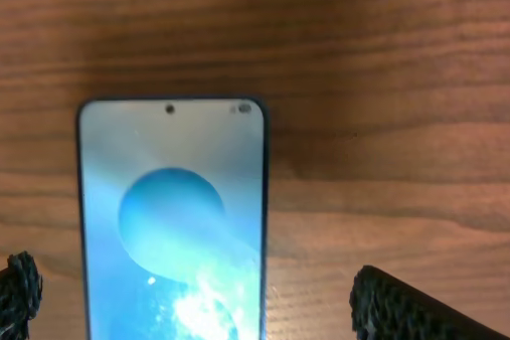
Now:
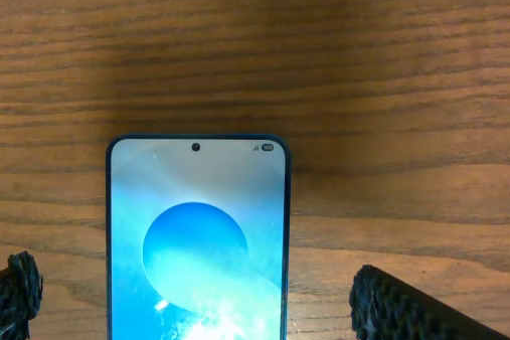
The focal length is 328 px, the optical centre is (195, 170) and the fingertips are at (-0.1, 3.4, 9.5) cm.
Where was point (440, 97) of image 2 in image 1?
[420, 54]
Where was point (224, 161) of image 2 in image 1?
[200, 124]
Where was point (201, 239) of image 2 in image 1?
[177, 208]
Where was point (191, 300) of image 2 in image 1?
[168, 269]
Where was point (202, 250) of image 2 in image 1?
[177, 217]
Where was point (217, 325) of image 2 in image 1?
[196, 292]
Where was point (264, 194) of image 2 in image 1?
[241, 159]
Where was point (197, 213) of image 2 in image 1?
[173, 180]
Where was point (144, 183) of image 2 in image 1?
[116, 149]
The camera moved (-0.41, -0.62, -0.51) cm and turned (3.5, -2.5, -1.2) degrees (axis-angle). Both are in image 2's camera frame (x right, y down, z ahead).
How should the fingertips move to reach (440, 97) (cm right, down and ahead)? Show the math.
Same point in image 1: (420, 54)
Lens distortion: small
With the camera's turn undone = (420, 54) rotated by (-3.5, 2.5, 1.2) degrees = (439, 78)
Parallax in y = 78 − 97 = -19 px
Pixels from centre = 78 − 170 = -92 px
Depth = (focal length × move down − pixels from centre × move ahead) / parallax = (328 × (-0.62) − (-92) × (-0.51)) / (-19) = (-203.36 − 46.92) / (-19) = -250.28 / (-19) = 13.2 cm
Right of the camera ≈ 10.0 cm
Down from the camera ≈ -3.0 cm
Offset = (right, down, depth) − fingertips = (10.0, -3.0, 13.2) − (-0.1, 3.4, 9.5) = (10.1, -6.4, 3.7) cm
Between the fingers? no
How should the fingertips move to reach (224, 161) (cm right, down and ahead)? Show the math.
Same point in image 1: (200, 124)
Lens distortion: small
With the camera's turn undone = (200, 124) rotated by (-3.5, 2.5, 1.2) degrees = (215, 144)
Parallax in y = 144 − 161 = -17 px
Pixels from centre = 144 − 170 = -26 px
Depth = (focal length × move down − pixels from centre × move ahead) / parallax = (328 × (-0.62) − (-26) × (-0.51)) / (-17) = (-203.36 − 13.26) / (-17) = -216.62 / (-17) = 12.7 cm
Right of the camera = (x − centre x) × depth / focal length = (224 − 195) × 12.7 / 328 = 1.1 cm
Down from the camera = (y − centre y) × depth / focal length = (161 − 170) × 12.7 / 328 = -0.3 cm
Offset = (right, down, depth) − fingertips = (1.1, -0.3, 12.7) − (-0.1, 3.4, 9.5) = (1.2, -3.7, 3.2) cm
Between the fingers? no
